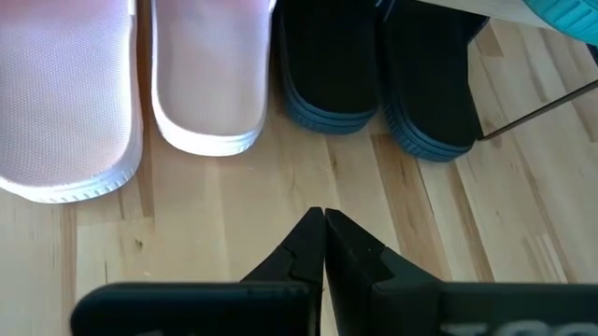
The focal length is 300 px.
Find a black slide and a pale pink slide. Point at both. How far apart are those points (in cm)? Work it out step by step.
Black slide: pixel (327, 27), depth ≈ 26.2 cm
Pale pink slide: pixel (210, 55), depth ≈ 22.5 cm
Offset across the image ≈ 9.8 cm
Depth offset = 26.2 - 22.5 = 3.7 cm
Straight-line distance = √(offset across the image² + depth offset²) = √(9.8² + 3.7²) = 10.5 cm
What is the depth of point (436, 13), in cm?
30.9
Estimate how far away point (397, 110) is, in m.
0.258
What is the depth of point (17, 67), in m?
0.183
